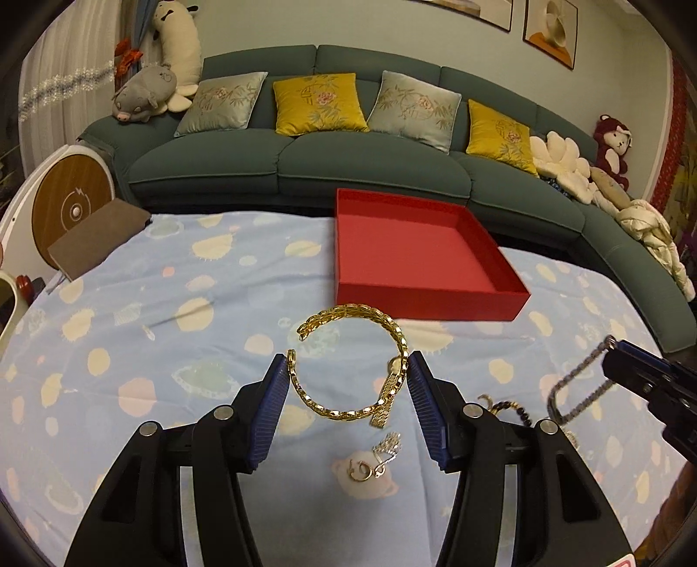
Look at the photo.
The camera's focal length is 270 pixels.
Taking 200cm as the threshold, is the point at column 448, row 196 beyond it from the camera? No
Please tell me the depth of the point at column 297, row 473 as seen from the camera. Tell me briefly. Estimated at 17.0cm.
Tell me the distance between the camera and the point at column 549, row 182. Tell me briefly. Close to 105.1cm.
